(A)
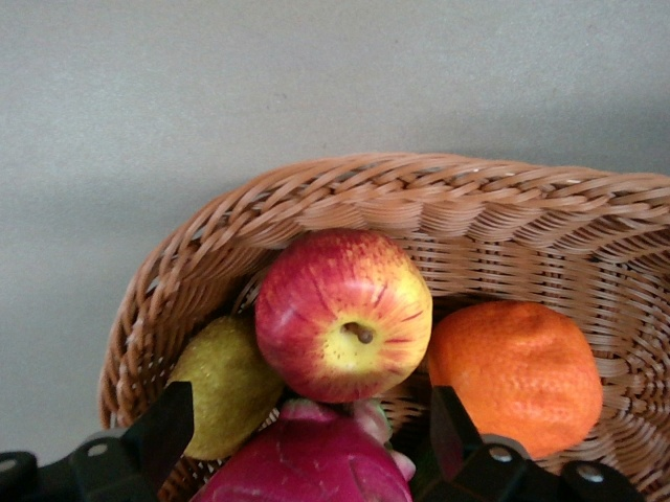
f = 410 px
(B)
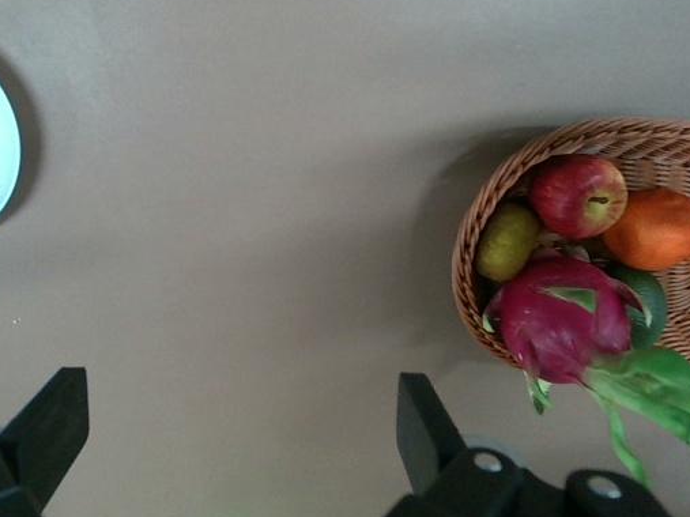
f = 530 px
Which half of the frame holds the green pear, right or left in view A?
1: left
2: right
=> 1
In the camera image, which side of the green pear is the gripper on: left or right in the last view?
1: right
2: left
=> 2
